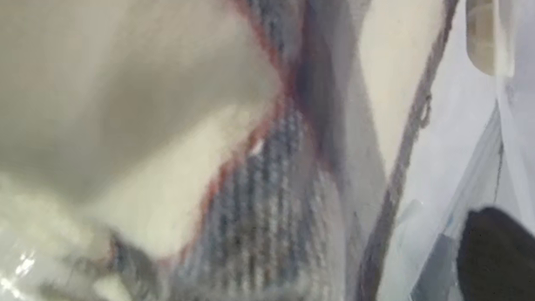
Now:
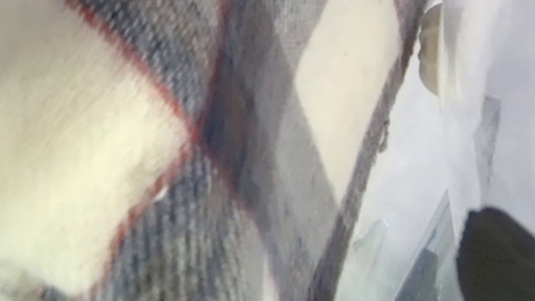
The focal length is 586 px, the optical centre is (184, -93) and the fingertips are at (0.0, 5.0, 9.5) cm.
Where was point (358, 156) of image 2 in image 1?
[404, 131]
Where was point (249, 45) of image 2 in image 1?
[326, 0]
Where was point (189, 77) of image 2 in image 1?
[284, 24]
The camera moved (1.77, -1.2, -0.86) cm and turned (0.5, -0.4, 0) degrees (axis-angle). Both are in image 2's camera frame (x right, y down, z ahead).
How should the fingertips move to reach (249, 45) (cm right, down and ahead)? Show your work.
Match in image 1: (326, 0)
Lens distortion: small
Corrected for the turn = (326, 0) rotated by (-0.5, 0.4, 0) degrees = (331, 5)
Shift in x = 331 - 249 = 82 px
Pixels from centre = 331 - 184 = 147 px
Depth = (focal length * move right - pixels from centre * move ahead) / shift = (586 * 1.77 - 147 * (-0.86)) / 82 = (1037.22 - (-126.42)) / 82 = 1163.64 / 82 = 14.2 cm
Right of the camera ≈ 1.6 cm
Down from the camera ≈ 3.1 cm
From the fingertips = (right, down, depth) - fingertips = (1.6, 3.1, 14.2) - (0.0, 5.0, 9.5) = (1.6, -1.9, 4.7) cm
Is that point where the fingertips would close? no
